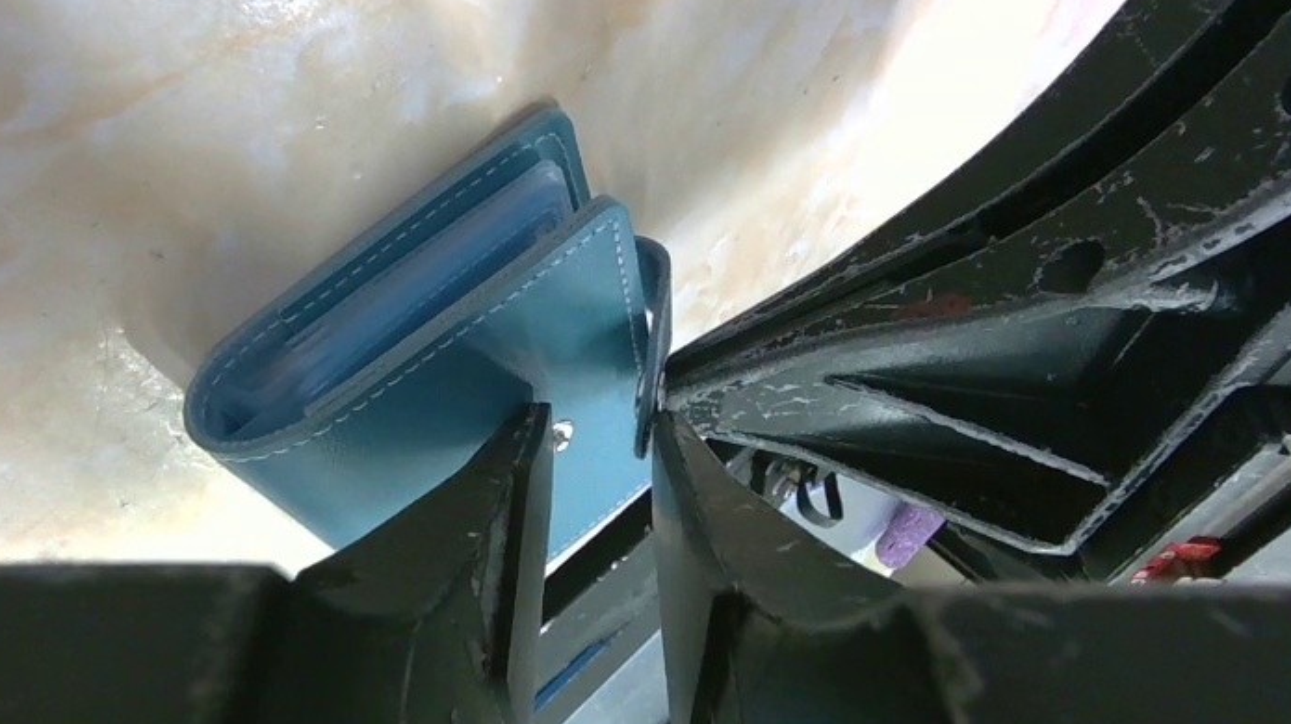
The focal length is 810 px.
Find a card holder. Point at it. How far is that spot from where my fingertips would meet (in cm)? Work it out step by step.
Where the fingertips would meet: at (596, 431), depth ≈ 14.9 cm
Card holder: at (476, 312), depth ≈ 11.9 cm
Forward = object depth − fingertip depth = 11.9 − 14.9 = -3.0 cm
Right of the fingertips ≈ -1.8 cm
Down from the fingertips ≈ -2.1 cm
Total distance = √(forward² + right² + down²) = √((-3.0)² + (-1.8)² + (-2.1)²) = 4.1 cm
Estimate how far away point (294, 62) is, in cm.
10.2
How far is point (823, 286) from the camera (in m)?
0.147
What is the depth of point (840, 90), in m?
0.211
